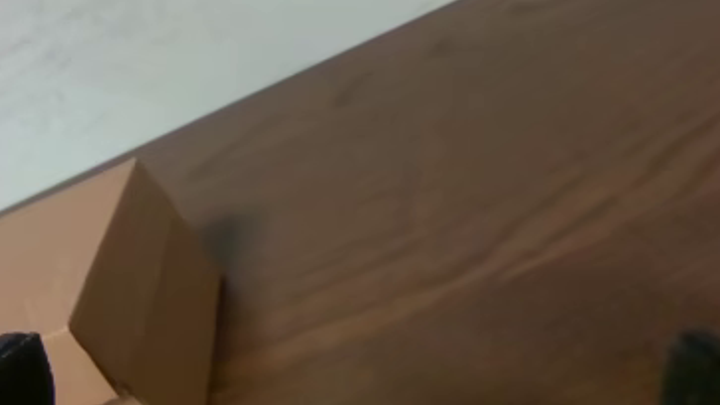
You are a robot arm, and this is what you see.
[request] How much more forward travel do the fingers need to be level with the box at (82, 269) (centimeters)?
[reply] Approx. 16.5 cm.
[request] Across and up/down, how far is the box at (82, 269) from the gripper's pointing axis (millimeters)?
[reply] It's 121 mm left and 99 mm down in the gripper's frame.
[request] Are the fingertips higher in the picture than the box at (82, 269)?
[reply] No.
